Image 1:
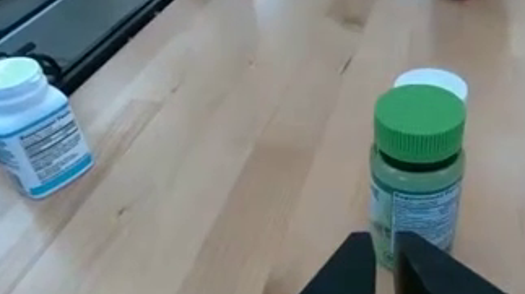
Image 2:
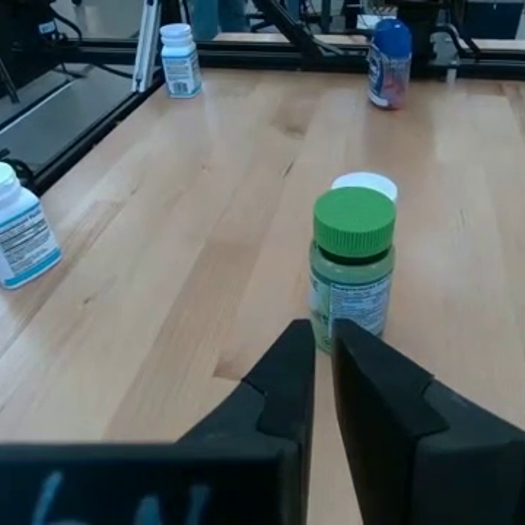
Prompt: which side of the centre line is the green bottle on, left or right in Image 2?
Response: Right.

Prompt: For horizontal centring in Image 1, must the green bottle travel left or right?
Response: Left.

